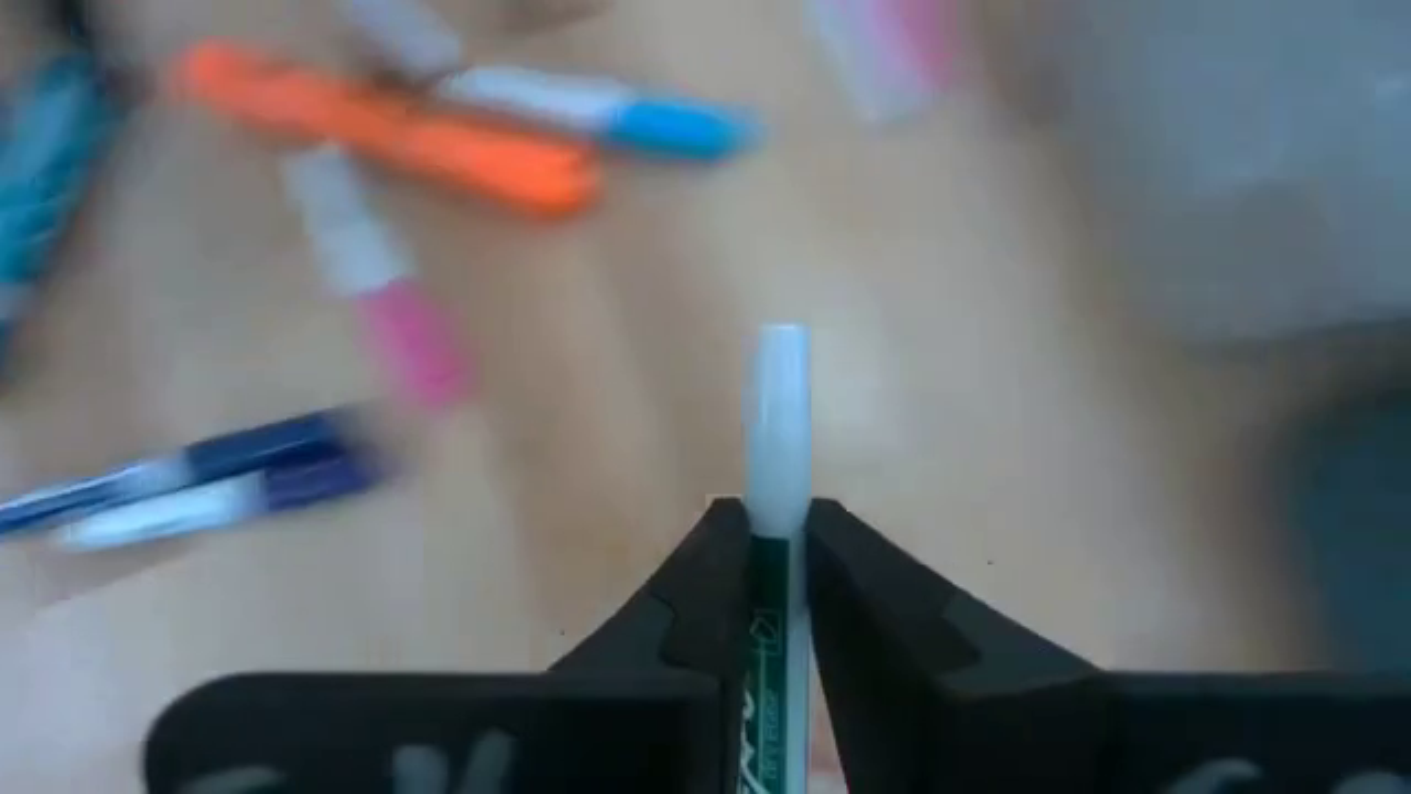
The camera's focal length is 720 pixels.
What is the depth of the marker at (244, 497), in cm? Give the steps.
Actual size: about 8.1 cm
Endpoints: (58, 544), (366, 467)
Size in pixels = sqrt((366 - 58)^2 + (544 - 467)^2) = 317 px
Depth = focal length * actual size / size in pixels = 720 * 8.1 / 317 = 18.4 cm
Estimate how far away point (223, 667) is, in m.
0.191
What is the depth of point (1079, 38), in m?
0.211
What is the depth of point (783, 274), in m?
0.205
